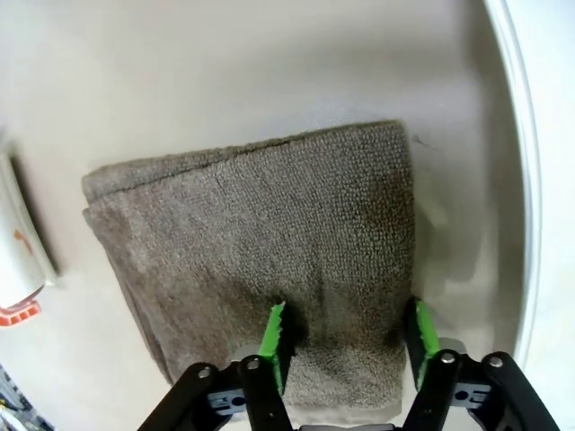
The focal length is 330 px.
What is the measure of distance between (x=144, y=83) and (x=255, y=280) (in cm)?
10.5

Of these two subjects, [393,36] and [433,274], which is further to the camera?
[433,274]

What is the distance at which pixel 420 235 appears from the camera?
0.412ft

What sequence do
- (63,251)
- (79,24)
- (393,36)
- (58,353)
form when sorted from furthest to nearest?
(58,353) > (63,251) > (79,24) > (393,36)

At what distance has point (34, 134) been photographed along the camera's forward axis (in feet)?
0.54

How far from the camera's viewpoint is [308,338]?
147mm

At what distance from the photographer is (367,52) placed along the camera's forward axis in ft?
0.34

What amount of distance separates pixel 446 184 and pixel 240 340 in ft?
0.41

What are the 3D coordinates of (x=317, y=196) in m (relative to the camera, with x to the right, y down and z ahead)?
(0.014, -0.011, 0.125)

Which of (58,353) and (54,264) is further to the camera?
(58,353)

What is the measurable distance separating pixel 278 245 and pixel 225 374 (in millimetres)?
60

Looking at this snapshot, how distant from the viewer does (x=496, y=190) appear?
0.11 metres

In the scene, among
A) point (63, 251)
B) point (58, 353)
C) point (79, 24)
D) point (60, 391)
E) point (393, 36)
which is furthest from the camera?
point (60, 391)

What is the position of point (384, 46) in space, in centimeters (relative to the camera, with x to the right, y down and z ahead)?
(3.7, -6.5, 10.3)

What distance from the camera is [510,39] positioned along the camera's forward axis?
0.09 meters

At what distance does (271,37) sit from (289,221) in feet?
0.24

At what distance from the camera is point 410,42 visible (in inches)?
3.92

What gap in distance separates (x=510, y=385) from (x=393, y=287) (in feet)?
0.22

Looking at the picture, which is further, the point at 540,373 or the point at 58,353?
the point at 58,353

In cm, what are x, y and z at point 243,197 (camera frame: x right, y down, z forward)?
(-1.6, -1.1, 13.3)

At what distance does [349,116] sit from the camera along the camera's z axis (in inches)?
4.57

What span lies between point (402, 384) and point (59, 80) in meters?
0.25

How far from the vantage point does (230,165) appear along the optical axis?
130 mm
